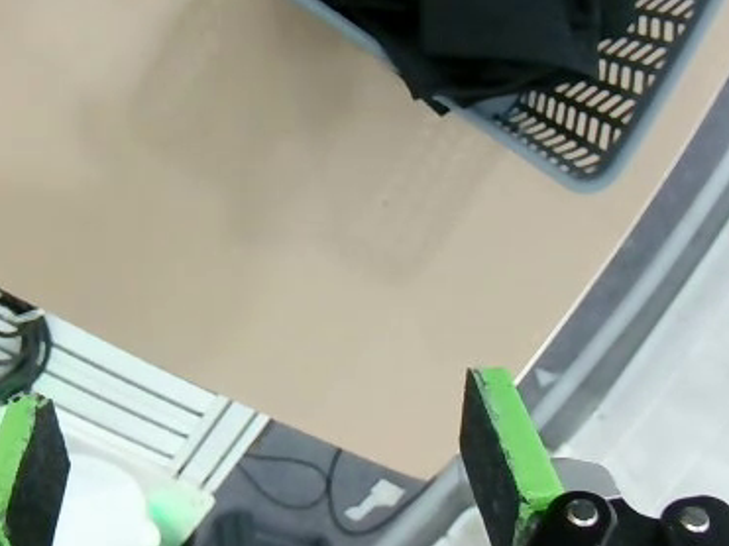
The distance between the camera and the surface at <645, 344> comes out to 166cm.
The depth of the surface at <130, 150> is 42cm.
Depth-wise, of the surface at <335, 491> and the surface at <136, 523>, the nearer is the surface at <136, 523>.
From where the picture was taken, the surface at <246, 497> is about 168cm away.
